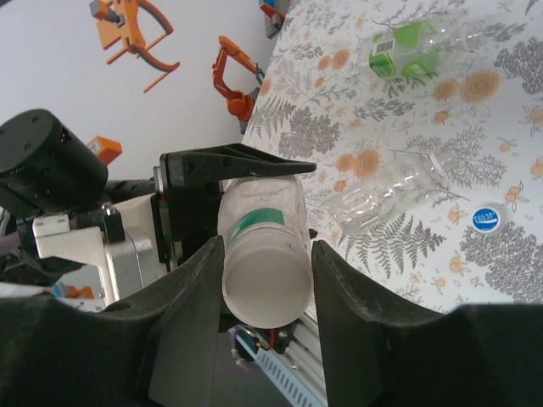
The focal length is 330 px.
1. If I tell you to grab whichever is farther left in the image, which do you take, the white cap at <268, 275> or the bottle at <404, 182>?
the white cap
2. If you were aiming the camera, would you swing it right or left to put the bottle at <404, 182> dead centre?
right
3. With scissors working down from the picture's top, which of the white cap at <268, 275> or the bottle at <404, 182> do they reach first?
the bottle
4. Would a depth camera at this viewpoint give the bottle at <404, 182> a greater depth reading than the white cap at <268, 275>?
yes
